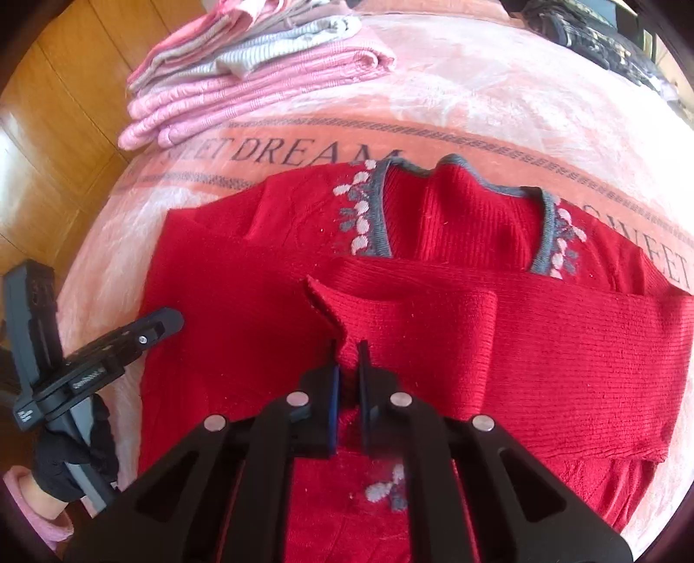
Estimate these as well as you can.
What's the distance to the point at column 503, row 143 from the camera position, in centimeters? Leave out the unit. 20
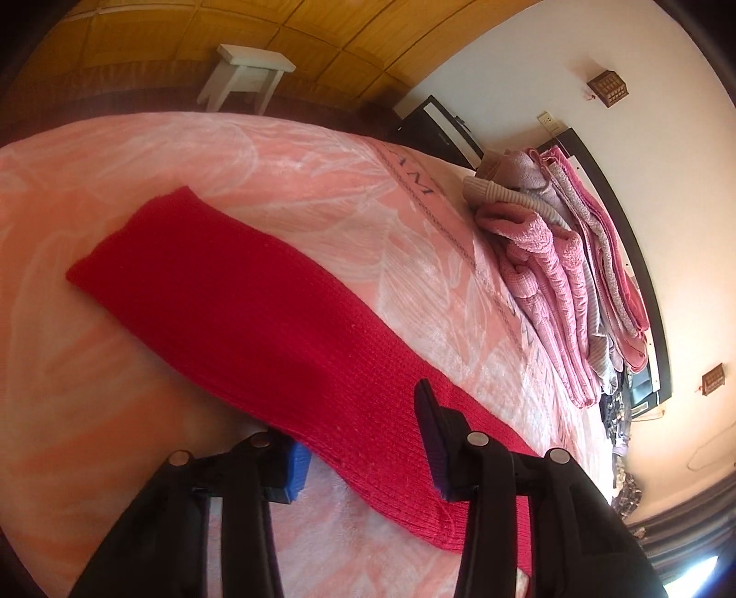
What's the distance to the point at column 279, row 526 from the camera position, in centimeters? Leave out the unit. 8
